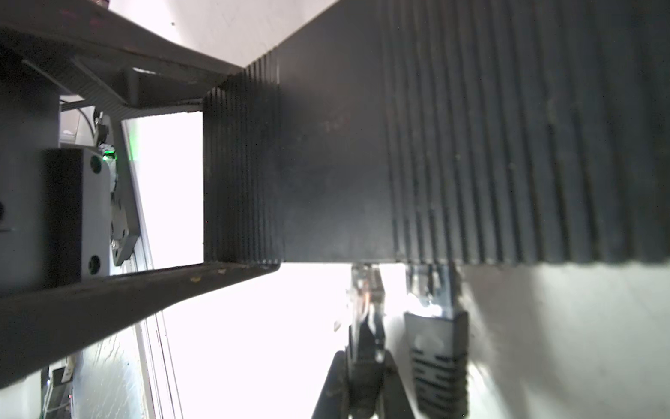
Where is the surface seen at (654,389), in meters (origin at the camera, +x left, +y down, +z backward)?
(-0.067, 0.035, -0.055)

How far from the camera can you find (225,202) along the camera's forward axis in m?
0.115

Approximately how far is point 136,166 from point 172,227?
0.407 ft

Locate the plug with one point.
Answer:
(365, 297)

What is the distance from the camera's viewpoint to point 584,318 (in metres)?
0.063

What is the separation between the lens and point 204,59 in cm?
10.8

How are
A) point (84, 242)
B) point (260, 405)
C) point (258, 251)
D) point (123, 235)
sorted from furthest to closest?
point (123, 235) → point (260, 405) → point (84, 242) → point (258, 251)

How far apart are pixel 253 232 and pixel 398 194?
0.057 metres

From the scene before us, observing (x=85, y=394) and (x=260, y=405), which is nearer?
(x=260, y=405)

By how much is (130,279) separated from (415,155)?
3.54 inches

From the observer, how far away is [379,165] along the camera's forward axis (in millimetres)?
67

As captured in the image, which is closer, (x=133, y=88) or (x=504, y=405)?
(x=504, y=405)

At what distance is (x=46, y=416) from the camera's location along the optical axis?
2.278 feet

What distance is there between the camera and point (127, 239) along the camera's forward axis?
0.317 m

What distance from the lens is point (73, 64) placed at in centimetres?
10.3

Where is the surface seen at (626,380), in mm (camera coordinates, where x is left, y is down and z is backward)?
(-64, 35, -58)

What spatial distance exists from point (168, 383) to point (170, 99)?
0.226m

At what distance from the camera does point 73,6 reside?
9.1 centimetres
